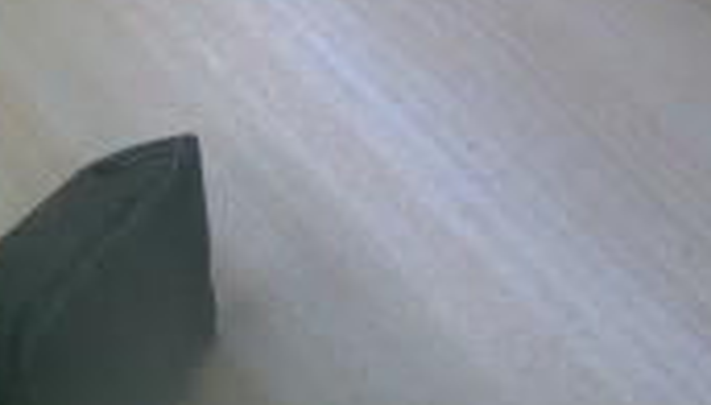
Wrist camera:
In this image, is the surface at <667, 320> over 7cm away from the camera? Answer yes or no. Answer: Yes.
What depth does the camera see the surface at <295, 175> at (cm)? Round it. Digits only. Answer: 11
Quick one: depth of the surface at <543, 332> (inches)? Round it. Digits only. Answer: 4
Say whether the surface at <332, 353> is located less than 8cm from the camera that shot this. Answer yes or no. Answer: No.
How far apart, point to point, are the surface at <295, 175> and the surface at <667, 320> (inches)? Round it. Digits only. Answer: 2
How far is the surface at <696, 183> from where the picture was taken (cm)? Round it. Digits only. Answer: 11
